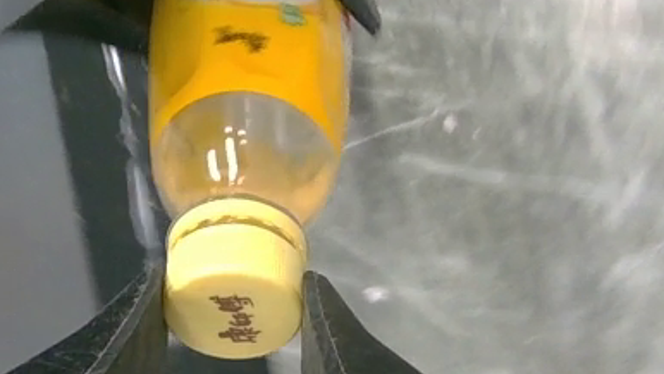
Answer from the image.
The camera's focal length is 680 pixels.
- required jaw opening for the small round yellow cap: 1.1 inches
- nearer the camera, the yellow bottle or the small round yellow cap: the small round yellow cap
